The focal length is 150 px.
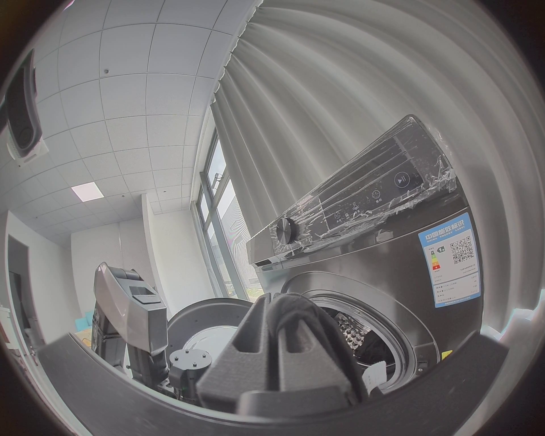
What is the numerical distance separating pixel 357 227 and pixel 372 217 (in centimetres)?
2.8

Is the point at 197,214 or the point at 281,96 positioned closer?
the point at 281,96

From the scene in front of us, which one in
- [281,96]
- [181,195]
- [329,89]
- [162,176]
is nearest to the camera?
[329,89]

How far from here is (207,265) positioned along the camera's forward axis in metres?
3.606

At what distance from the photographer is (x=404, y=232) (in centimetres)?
14.4

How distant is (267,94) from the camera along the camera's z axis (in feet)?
2.780

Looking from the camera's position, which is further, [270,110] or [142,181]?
[142,181]

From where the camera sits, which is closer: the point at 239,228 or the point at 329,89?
the point at 329,89

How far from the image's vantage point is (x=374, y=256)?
0.181m

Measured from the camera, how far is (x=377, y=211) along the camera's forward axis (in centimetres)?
16.2

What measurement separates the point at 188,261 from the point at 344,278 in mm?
4099

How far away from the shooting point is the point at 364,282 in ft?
0.656

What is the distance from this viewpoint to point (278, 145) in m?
0.885

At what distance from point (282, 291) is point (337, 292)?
19.2 cm

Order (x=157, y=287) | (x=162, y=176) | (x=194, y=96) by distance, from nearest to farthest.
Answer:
(x=194, y=96) → (x=157, y=287) → (x=162, y=176)

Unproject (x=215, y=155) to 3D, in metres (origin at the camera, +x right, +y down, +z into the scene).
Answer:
(-1.018, -1.109, 2.399)

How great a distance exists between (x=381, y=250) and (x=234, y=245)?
96.65 inches

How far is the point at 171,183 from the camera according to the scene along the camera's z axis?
2.802 meters

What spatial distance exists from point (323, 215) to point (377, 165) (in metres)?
0.115

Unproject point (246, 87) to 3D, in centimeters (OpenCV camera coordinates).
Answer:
(-22.7, -114.3, 102.3)

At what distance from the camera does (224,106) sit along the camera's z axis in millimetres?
1356

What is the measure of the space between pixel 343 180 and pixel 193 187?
12.421ft

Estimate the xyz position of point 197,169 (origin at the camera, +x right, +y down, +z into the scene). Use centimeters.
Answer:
(-157.4, -102.3, 282.2)
